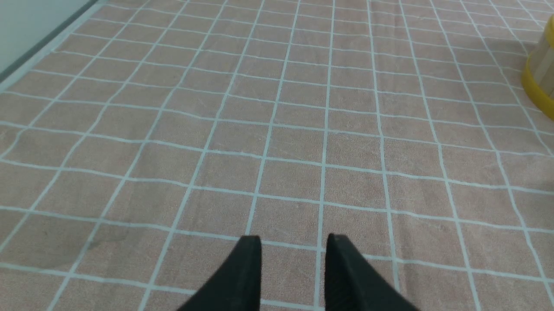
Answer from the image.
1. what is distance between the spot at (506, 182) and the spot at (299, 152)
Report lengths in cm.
Around 16.5 centimetres
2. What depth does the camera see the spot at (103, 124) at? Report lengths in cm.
Around 32.7 centimetres
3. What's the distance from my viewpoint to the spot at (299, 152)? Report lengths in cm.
Around 31.9 centimetres
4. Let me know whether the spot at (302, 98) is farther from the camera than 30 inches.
No
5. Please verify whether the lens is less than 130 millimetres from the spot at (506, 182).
No
